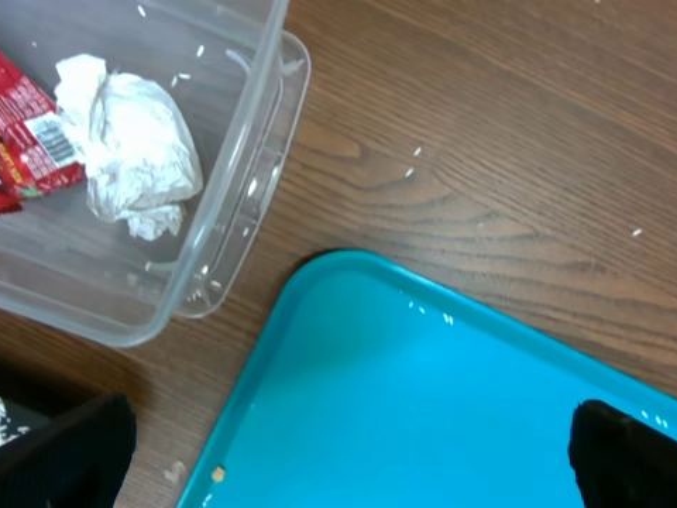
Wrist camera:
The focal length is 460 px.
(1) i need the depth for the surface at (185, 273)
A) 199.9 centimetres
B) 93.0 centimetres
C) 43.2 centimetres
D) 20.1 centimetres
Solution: D
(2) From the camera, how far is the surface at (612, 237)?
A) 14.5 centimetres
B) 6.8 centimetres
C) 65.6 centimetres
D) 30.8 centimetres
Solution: D
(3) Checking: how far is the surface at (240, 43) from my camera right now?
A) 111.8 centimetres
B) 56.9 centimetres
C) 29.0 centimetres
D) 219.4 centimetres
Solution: C
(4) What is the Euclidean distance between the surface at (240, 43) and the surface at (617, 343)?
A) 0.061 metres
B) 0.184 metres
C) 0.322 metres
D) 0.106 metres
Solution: C
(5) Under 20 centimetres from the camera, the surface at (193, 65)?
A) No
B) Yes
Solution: A
